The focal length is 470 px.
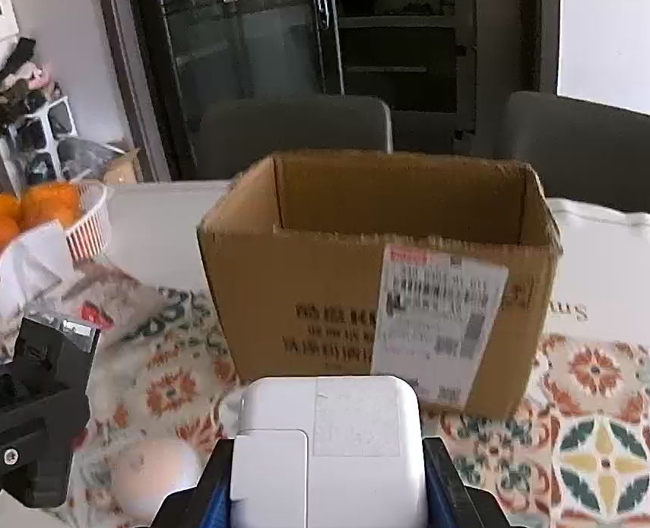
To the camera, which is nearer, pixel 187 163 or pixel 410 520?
pixel 410 520

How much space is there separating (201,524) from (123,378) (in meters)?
0.39

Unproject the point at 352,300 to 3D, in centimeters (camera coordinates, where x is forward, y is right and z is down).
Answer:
(30.3, 1.8, 2.4)

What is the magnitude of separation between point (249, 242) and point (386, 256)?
0.291ft

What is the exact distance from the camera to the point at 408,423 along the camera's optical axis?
0.10 meters

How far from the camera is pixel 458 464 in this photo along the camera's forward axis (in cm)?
30.7

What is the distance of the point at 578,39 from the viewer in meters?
1.14

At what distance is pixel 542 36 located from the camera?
1.18 meters

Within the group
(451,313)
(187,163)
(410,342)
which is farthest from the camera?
(187,163)

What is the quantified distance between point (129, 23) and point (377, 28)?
6.540ft

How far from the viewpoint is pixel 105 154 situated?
68.02 inches

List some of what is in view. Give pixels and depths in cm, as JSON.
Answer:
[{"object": "white charger", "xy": [331, 469], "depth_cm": 9.3}, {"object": "open box", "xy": [383, 271], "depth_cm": 28.4}]

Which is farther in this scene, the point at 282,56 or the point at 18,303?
the point at 282,56

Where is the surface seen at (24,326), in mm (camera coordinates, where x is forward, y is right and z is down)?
(142, -108, 19)

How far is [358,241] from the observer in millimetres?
277

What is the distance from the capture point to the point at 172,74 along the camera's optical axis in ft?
5.63

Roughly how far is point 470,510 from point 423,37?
3.42 m

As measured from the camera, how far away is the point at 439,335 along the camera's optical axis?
0.30 metres
